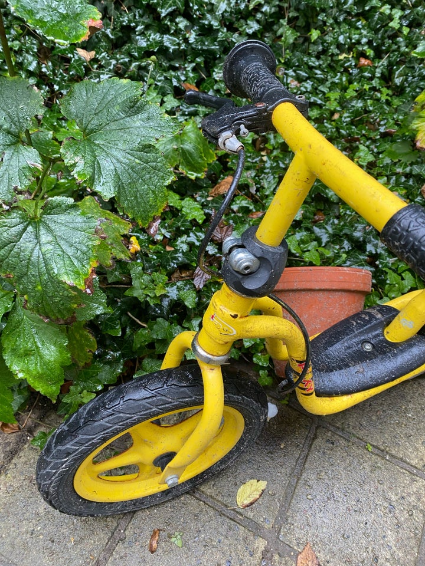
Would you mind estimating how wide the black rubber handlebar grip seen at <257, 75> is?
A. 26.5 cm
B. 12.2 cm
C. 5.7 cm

C

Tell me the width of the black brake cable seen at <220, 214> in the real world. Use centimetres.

0.6 cm

